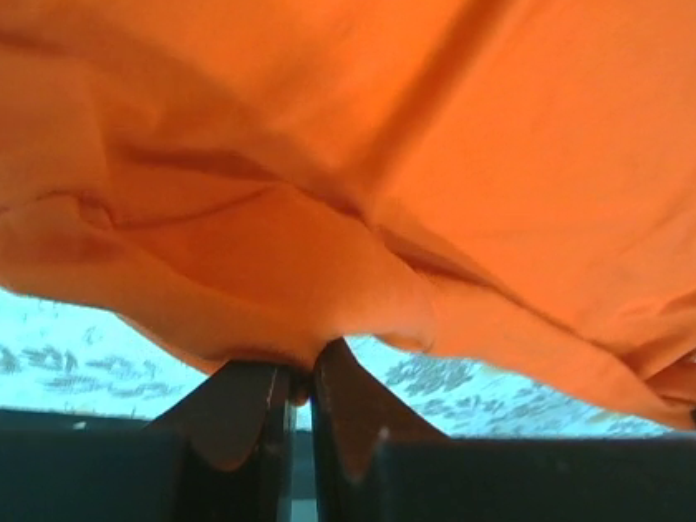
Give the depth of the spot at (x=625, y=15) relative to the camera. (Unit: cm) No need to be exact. 19 centimeters
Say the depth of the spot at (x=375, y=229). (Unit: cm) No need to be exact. 22 centimeters
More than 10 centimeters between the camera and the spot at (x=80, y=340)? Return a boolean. true
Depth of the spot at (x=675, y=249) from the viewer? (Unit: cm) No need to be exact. 32 centimeters
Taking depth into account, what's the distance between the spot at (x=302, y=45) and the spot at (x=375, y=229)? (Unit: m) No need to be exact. 0.07 meters
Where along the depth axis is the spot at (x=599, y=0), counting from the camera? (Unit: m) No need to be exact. 0.18 meters
